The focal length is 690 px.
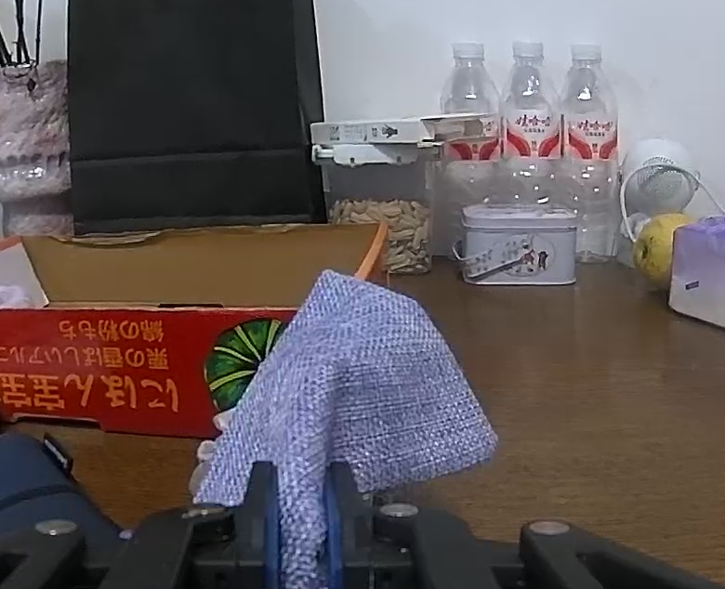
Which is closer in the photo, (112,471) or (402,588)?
(402,588)

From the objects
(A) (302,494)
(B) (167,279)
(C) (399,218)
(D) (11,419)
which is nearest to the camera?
(A) (302,494)

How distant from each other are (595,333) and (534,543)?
1.383ft

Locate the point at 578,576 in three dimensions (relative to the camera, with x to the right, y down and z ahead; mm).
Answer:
(26, 33, 74)

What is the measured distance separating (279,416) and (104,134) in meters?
0.58

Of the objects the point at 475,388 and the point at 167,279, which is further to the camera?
the point at 167,279

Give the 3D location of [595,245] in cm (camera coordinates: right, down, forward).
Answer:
(24.1, -5.1, 68.5)

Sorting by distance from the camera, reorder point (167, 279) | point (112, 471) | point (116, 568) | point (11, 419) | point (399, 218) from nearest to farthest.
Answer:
1. point (116, 568)
2. point (112, 471)
3. point (11, 419)
4. point (167, 279)
5. point (399, 218)

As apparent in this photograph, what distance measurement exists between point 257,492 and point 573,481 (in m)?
0.21

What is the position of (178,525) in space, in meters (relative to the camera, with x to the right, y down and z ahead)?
(-0.025, 0.032, 0.091)

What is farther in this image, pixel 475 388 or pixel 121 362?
pixel 475 388

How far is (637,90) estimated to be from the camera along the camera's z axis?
67.7cm

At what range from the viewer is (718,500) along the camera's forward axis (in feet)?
0.86

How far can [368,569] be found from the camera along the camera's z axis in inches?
3.58

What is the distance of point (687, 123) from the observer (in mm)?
678

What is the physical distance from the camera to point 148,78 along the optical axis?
629 mm

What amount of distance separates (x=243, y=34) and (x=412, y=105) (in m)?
0.20

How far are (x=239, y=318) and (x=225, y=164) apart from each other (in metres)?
0.36

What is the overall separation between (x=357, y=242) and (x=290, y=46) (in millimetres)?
205

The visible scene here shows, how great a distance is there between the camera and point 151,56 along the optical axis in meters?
0.62

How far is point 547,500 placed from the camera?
10.91 inches

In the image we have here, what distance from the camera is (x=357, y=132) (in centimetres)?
61.8

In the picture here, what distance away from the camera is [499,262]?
60.7cm
